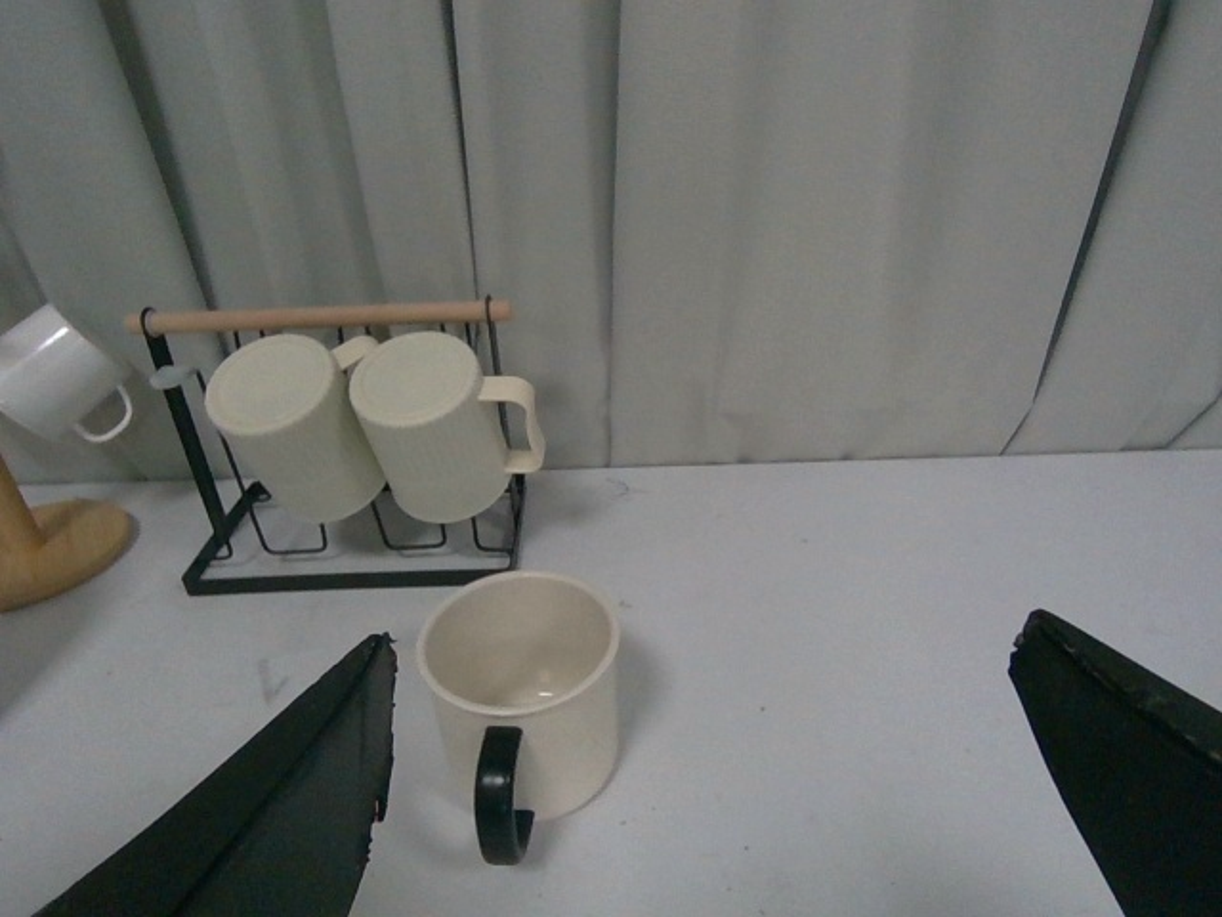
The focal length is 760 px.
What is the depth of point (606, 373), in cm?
58.4
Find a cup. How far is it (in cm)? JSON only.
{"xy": [516, 658], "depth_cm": 42.6}
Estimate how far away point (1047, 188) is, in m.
0.500
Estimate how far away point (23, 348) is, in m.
0.479
